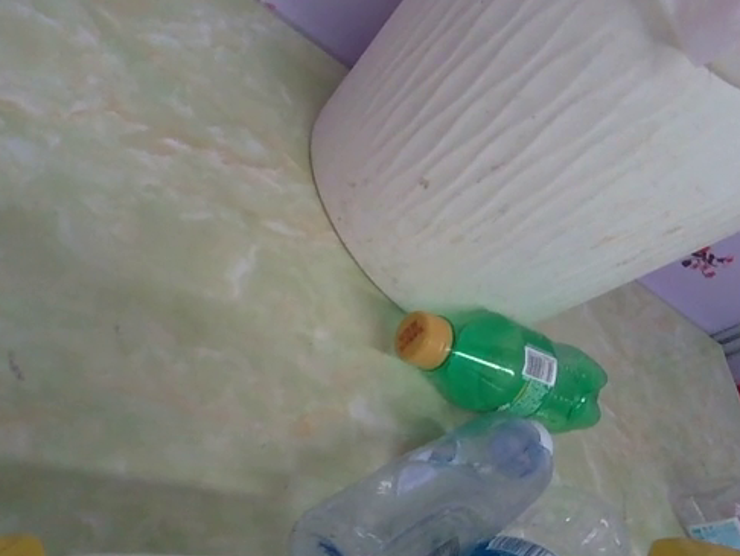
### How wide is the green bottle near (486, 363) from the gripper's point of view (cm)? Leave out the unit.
5.2

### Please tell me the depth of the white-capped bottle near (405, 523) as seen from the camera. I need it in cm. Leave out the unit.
24.3

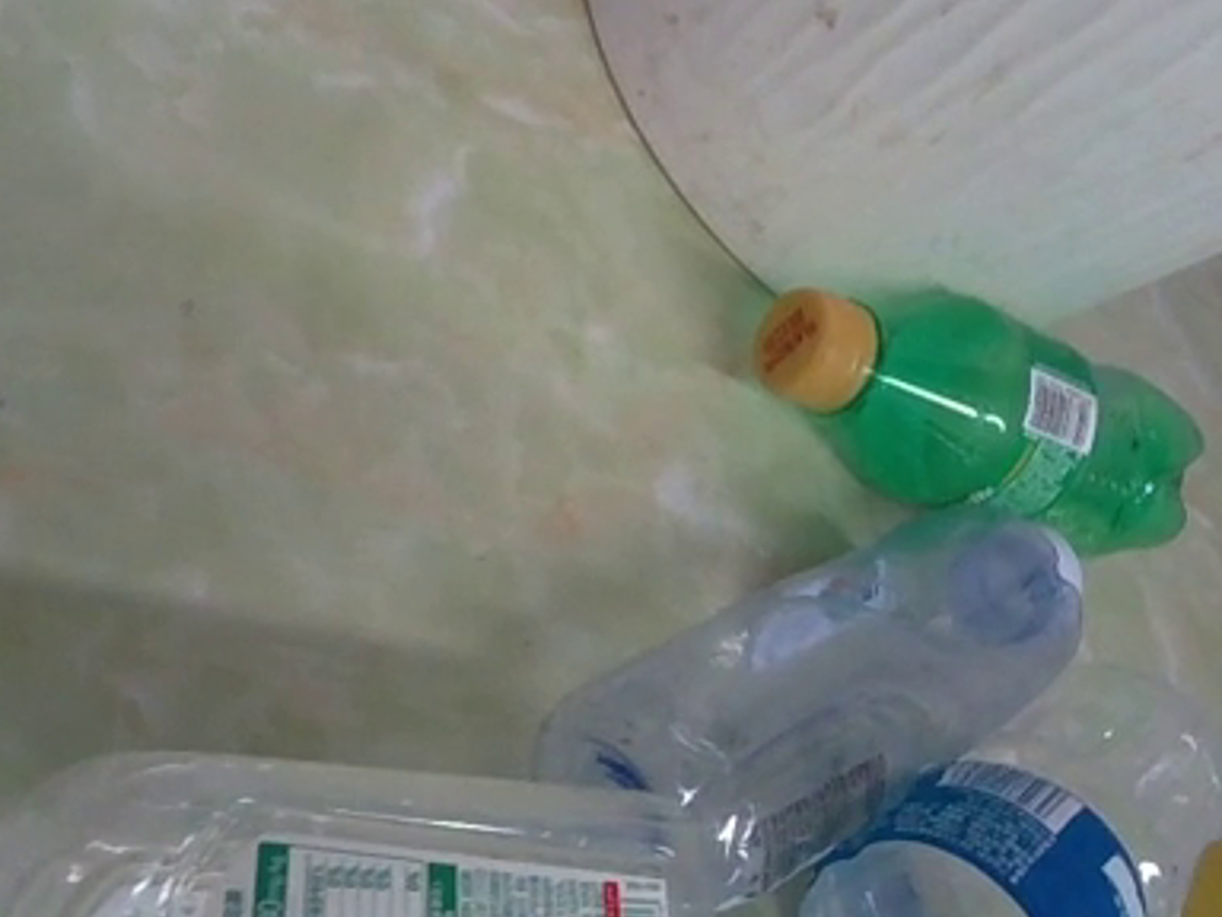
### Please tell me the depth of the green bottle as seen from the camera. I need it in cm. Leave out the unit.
33.3

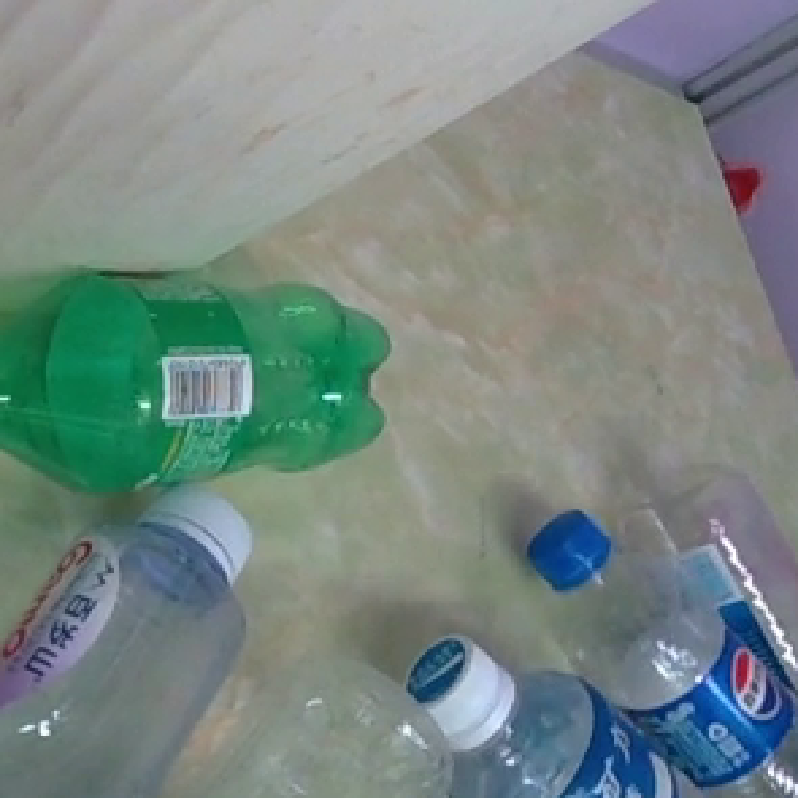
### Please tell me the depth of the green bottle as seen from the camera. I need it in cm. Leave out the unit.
27.8

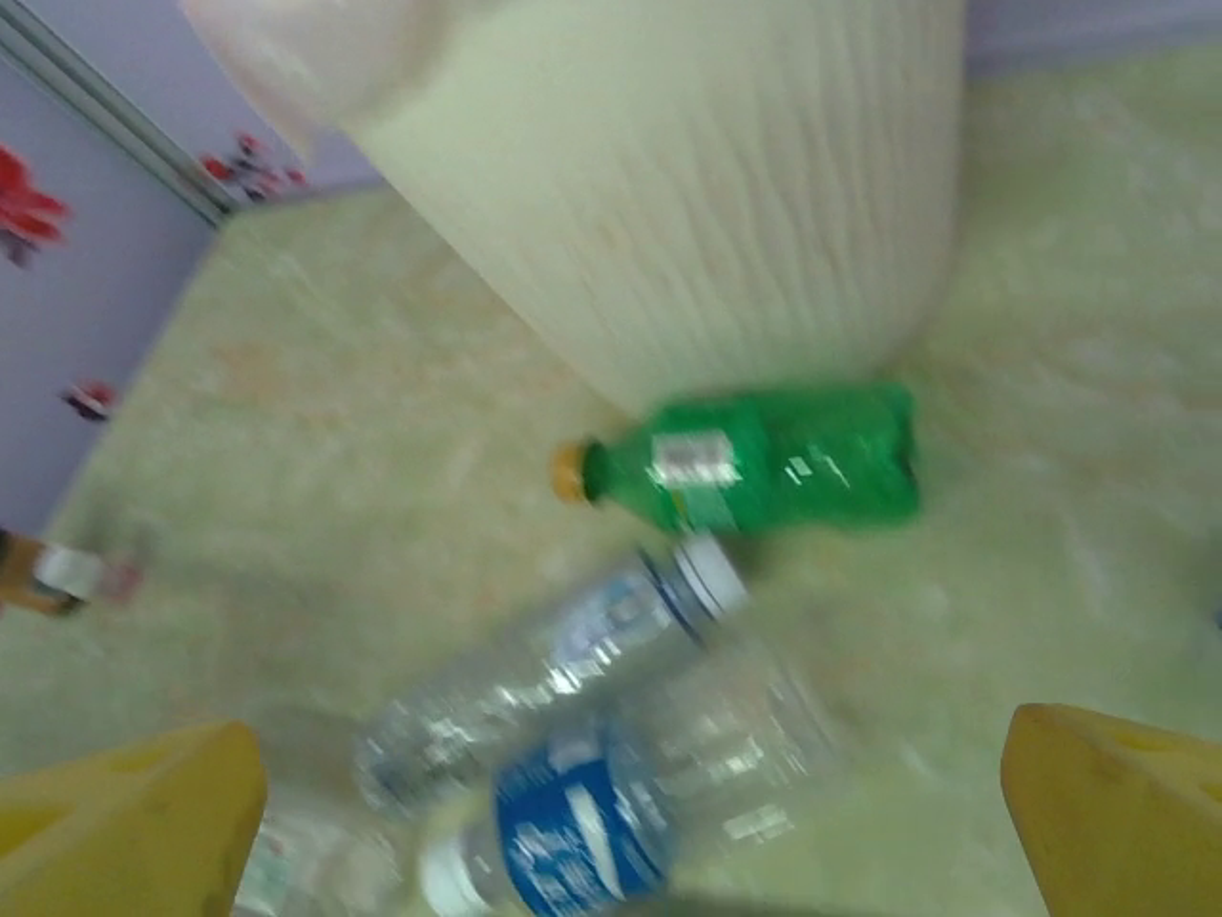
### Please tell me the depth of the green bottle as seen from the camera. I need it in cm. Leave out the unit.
29.1

